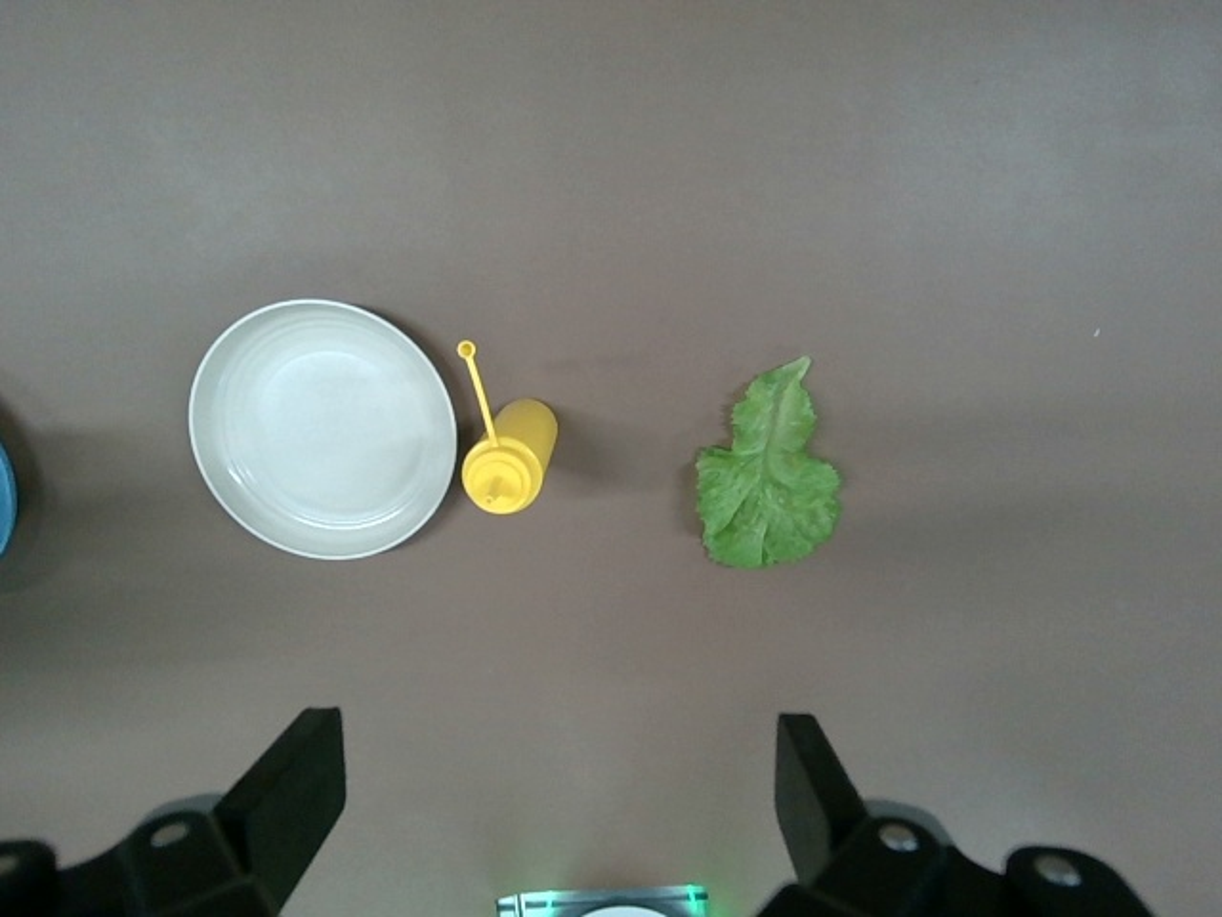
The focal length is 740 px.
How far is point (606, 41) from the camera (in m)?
0.51
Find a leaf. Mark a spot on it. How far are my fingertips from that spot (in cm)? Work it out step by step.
Where the fingertips would meet: pixel (566, 730), depth ≈ 16.4 cm
Leaf: pixel (766, 495), depth ≈ 57.3 cm
Ahead = object depth - fingertip depth = 57.3 - 16.4 = 40.9 cm
Right of the fingertips ≈ 12.8 cm
Down from the fingertips ≈ -3.3 cm
Straight-line distance = sqrt(ahead^2 + right^2 + down^2) = sqrt(40.9^2 + 12.8^2 + (-3.3)^2) = 43.0 cm
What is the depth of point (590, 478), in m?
0.58
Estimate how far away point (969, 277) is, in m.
0.55
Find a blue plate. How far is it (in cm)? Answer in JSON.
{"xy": [6, 467], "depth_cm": 55.9}
